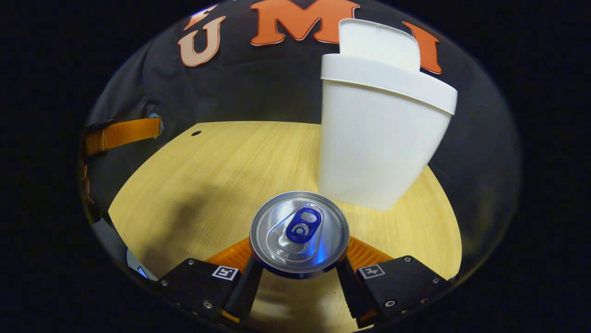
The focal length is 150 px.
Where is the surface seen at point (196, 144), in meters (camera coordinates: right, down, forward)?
(-0.277, -0.082, 0.336)

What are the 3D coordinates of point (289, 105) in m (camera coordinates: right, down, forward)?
(-0.024, -0.262, 0.482)

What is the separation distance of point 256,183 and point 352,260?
187 mm

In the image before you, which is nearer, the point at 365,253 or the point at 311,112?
the point at 365,253

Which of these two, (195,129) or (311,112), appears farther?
(311,112)

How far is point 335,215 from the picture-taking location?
0.326 feet

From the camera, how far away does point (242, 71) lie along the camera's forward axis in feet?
1.19

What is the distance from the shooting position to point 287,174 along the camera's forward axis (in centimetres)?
24.9

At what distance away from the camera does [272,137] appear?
1.152ft

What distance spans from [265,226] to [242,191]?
0.14 metres

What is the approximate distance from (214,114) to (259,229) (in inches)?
19.88

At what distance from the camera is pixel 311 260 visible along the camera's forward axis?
83 mm

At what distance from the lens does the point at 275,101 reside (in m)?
0.46

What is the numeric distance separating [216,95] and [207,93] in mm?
35

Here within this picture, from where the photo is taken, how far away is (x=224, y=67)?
328mm

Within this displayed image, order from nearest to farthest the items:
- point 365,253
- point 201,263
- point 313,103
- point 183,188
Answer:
point 201,263
point 365,253
point 183,188
point 313,103

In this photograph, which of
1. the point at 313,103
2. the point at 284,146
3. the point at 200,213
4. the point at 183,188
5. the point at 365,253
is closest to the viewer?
the point at 365,253

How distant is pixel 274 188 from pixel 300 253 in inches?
5.76

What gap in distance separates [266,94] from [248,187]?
1.293 feet

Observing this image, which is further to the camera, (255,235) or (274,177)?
(274,177)

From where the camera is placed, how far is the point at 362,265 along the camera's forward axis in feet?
0.25

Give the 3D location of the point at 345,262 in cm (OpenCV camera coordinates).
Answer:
(3.6, 7.7, 8.5)

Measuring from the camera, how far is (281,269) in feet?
0.25
